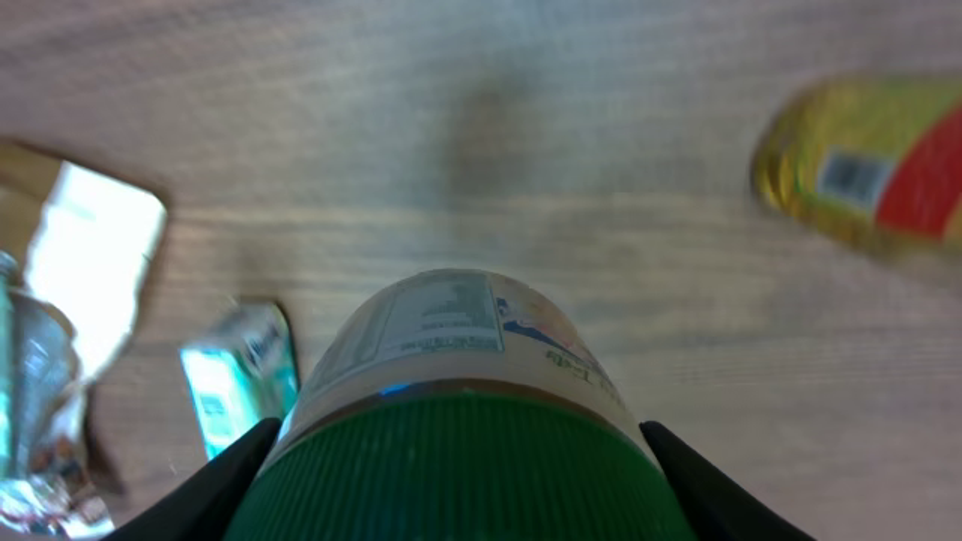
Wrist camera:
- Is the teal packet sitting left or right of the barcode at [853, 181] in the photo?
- left
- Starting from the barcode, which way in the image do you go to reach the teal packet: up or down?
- down
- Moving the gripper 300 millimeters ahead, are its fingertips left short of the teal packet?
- nope
